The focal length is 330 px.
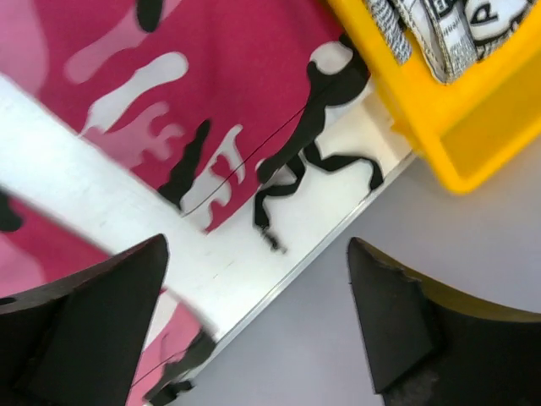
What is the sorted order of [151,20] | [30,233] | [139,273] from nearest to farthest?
[139,273] < [151,20] < [30,233]

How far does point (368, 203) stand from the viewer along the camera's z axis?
1.030 feet

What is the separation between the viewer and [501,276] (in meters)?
0.228

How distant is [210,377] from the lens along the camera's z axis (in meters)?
0.346

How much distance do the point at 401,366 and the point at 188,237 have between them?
21.9 cm

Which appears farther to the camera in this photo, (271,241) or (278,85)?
(271,241)

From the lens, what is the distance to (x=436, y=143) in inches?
9.15

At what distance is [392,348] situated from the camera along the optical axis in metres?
0.096

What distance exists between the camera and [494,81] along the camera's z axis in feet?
0.935

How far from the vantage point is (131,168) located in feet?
0.798

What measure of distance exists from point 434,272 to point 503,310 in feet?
0.682

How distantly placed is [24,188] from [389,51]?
0.263 m

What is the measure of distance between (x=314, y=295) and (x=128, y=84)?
0.240 meters

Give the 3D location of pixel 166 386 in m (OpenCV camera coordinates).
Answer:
(-0.102, 0.175, 0.322)

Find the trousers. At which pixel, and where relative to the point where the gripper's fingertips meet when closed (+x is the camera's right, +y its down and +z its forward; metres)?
(211, 76), offset (-0.035, -0.109, 0.082)

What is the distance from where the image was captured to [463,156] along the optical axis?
268mm

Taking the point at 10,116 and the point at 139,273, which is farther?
the point at 10,116

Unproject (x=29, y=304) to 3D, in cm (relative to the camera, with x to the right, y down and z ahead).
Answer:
(-5.3, 2.1, 7.1)
